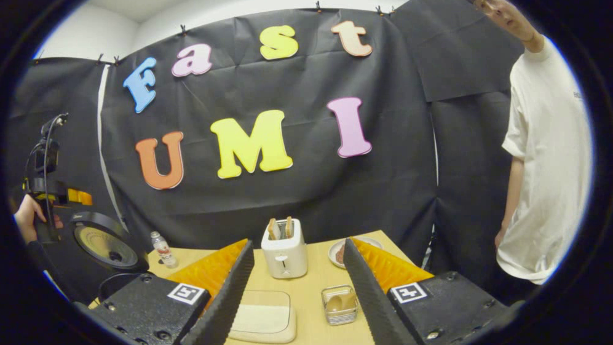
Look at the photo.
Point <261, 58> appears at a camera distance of 82.3 cm.
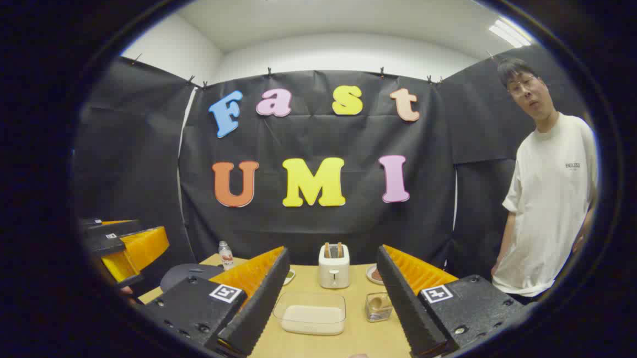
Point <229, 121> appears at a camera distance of 97.2 cm.
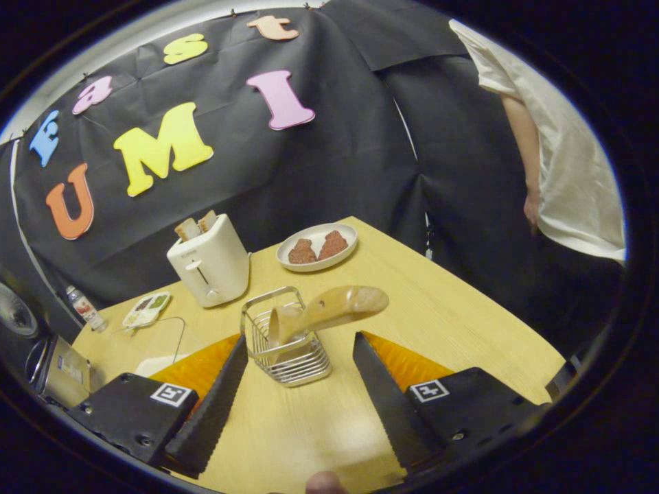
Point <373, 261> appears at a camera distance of 43.0 cm.
